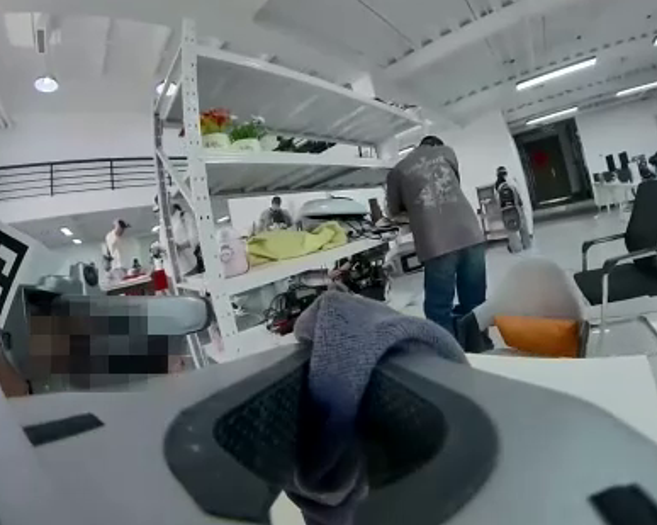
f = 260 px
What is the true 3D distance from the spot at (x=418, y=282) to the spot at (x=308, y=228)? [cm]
104.9 centimeters
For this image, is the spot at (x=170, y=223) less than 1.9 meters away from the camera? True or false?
true
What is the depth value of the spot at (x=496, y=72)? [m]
2.791 meters
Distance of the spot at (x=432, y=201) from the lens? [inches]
49.9 inches
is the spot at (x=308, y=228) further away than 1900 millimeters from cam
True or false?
false
